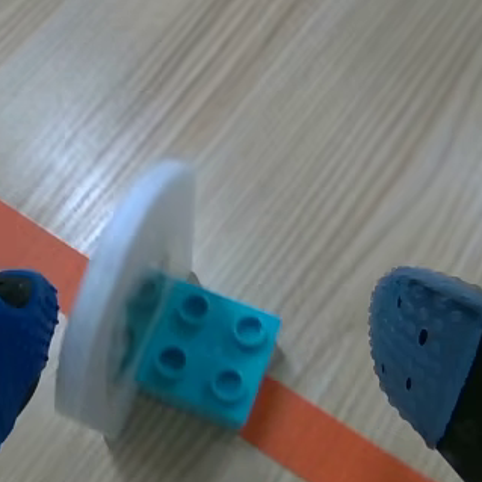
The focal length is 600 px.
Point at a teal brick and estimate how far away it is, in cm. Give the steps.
Location: (209, 351)
Opposite edges: (171, 405), (216, 293)
Size in the image = √((216 - 171)² + (405 - 293)²) = 121 px
Actual size ≈ 3.5 cm
Depth = focal length × actual size / size in the image = 600 × 3.5 / 121 = 17.4 cm
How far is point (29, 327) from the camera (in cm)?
11.7
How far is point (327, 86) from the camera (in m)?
0.220
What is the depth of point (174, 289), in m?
0.175
